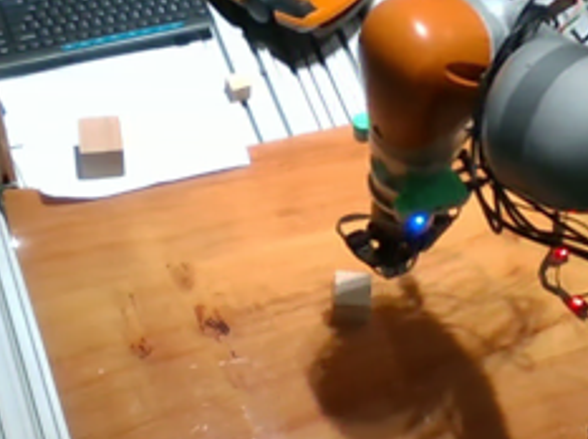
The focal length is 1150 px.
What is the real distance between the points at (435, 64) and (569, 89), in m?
0.17
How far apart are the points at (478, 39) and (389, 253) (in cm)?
35.6
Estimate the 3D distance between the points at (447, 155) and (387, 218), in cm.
13.9
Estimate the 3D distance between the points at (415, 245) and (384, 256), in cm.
4.0
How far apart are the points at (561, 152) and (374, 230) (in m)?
0.43
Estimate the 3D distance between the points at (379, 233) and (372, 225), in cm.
1.5
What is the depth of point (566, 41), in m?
0.95
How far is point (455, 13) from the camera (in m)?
1.04
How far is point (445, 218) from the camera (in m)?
1.35
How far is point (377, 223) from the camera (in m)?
1.30
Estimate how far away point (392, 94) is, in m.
1.06
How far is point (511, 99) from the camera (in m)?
0.93
